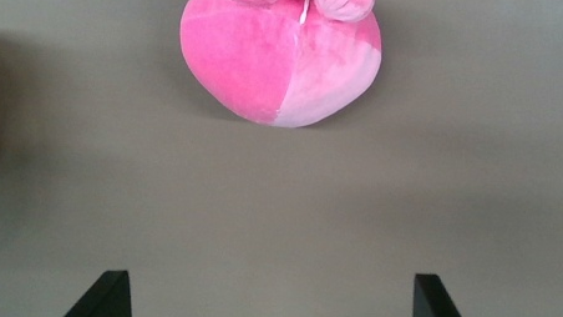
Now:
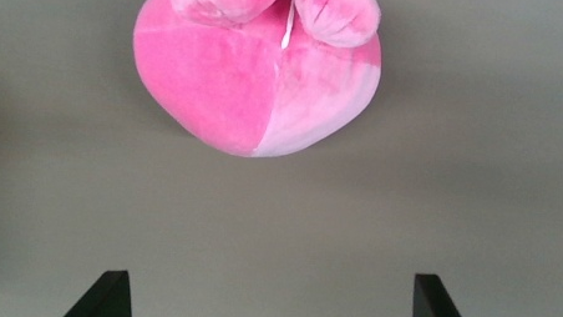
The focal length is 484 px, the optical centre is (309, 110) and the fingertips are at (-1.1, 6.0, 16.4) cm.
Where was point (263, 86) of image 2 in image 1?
[285, 54]
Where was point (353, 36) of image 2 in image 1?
[354, 9]
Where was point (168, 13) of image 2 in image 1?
[211, 0]
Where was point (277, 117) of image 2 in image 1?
[296, 80]
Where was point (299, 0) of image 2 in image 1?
out of view
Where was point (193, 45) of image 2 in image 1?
[231, 24]
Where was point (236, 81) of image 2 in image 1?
[263, 51]
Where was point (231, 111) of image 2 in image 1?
[259, 77]
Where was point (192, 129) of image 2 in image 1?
[226, 99]
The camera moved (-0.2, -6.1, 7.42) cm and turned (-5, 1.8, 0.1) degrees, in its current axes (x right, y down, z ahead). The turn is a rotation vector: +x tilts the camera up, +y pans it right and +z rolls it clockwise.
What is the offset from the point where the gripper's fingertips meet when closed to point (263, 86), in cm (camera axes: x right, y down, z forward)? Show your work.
Match in image 1: (285, 54)
Lens distortion: small
With the camera's turn undone = (285, 54) rotated by (5, -1.8, -0.1) degrees = (269, 11)
Shift in y = 11 − 86 = -75 px
Pixels from centre = 11 − 110 = -99 px
Depth = (focal length × move down − pixels from centre × move ahead) / shift = (484 × (-6.1) − (-99) × 7.42) / (-75) = (-2952.4 − (-734.58)) / (-75) = -2217.82 / (-75) = 29.6 cm
Right of the camera = (x − centre x) × depth / focal length = (263 − 309) × 29.6 / 484 = -2.8 cm
Down from the camera = (y − centre y) × depth / focal length = (86 − 110) × 29.6 / 484 = -1.5 cm
Offset = (right, down, depth) − fingertips = (-2.8, -1.5, 29.6) − (-1.1, 6.0, 16.4) = (-1.7, -7.5, 13.2) cm
If I closed now, would that point be between the fingertips? no
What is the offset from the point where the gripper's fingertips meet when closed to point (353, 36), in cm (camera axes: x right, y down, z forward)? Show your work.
Match in image 1: (354, 9)
Lens distortion: small
With the camera's turn undone = (354, 9) rotated by (5, -1.8, -0.1) degrees = (339, -36)
Shift in y = -36 − 36 = -72 px
Pixels from centre = -36 − 110 = -146 px
Depth = (focal length × move down − pixels from centre × move ahead) / shift = (484 × (-6.1) − (-146) × 7.42) / (-72) = (-2952.4 − (-1083.32)) / (-72) = -1869.08 / (-72) = 26.0 cm
Right of the camera = (x − centre x) × depth / focal length = (353 − 309) × 26.0 / 484 = 2.4 cm
Down from the camera = (y − centre y) × depth / focal length = (36 − 110) × 26.0 / 484 = -4.0 cm
Offset = (right, down, depth) − fingertips = (2.4, -4.0, 26.0) − (-1.1, 6.0, 16.4) = (3.5, -10.0, 9.6) cm
If I closed now, would that point be between the fingertips? no
